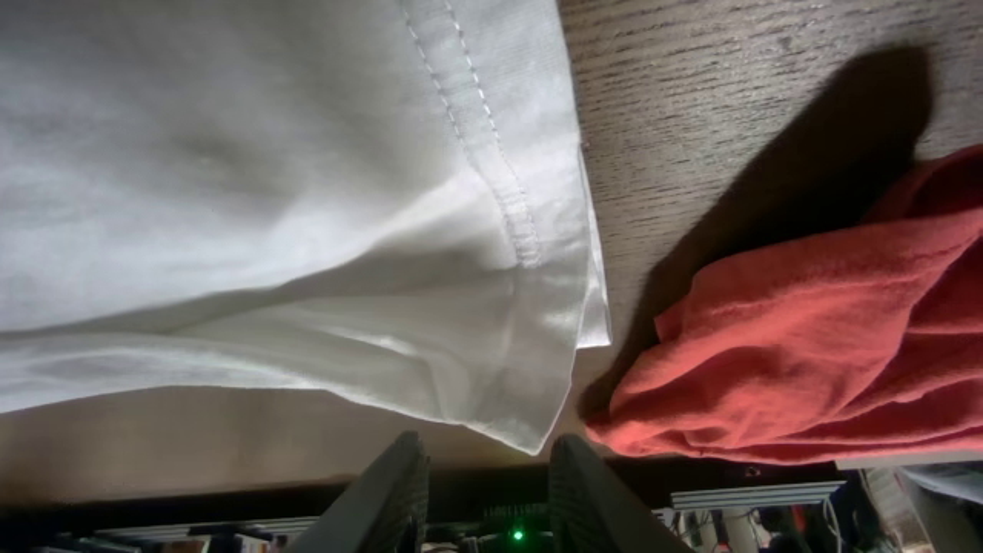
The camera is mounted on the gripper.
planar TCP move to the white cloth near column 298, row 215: 1.8 inches to the left, 1.3 inches up
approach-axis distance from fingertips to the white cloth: 1.7 inches
